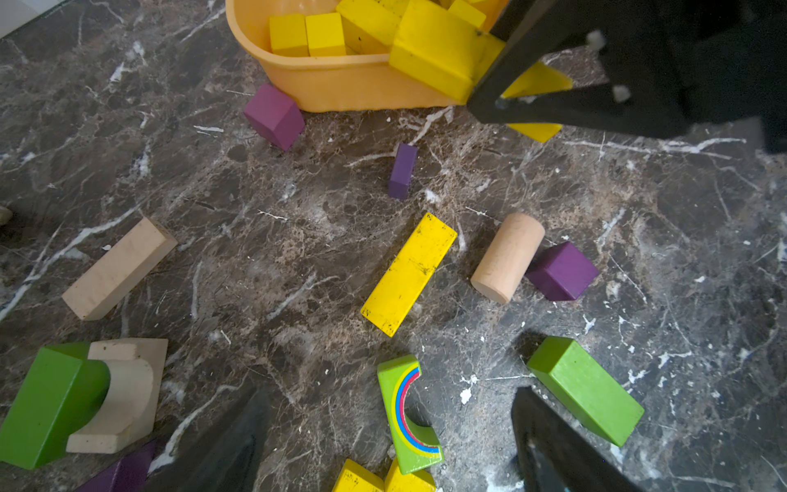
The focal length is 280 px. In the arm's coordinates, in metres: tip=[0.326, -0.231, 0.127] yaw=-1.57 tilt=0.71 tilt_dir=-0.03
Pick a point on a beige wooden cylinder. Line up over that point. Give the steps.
Beige wooden cylinder: at (507, 257)
Where the gripper would land: (386, 358)
Error right in the image ≈ 0.085 m
Error up in the image ≈ 0.064 m
Image right, in the arm's axes = (cos(yaw), sin(yaw)) = (cos(-1.57), sin(-1.57)) = (0.001, -1.000)
Image up, in the arm's axes = (-sin(yaw), cos(yaw)) = (1.000, 0.001)
Move = error right × image right + error up × image up = 0.085 × (0.001, -1.000) + 0.064 × (1.000, 0.001) = (0.064, -0.085) m
Goal = tip + move = (0.326, -0.231) + (0.064, -0.085) = (0.390, -0.316) m
Length of the move = √(0.064² + (-0.085)²) = 0.106 m
Lined up already (within 0.02 m)? 0.106 ≥ 0.02, so no
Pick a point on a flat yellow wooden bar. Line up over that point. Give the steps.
Flat yellow wooden bar: at (409, 274)
Where the gripper would land: (386, 358)
Error right in the image ≈ 0.017 m
Error up in the image ≈ 0.055 m
Image right, in the arm's axes = (cos(yaw), sin(yaw)) = (cos(-1.57), sin(-1.57)) = (0.001, -1.000)
Image up, in the arm's axes = (-sin(yaw), cos(yaw)) = (1.000, 0.001)
Move = error right × image right + error up × image up = 0.017 × (0.001, -1.000) + 0.055 × (1.000, 0.001) = (0.055, -0.017) m
Goal = tip + move = (0.326, -0.231) + (0.055, -0.017) = (0.381, -0.248) m
Length of the move = √(0.055² + (-0.017)²) = 0.058 m
Lined up already (within 0.02 m)? 0.058 ≥ 0.02, so no
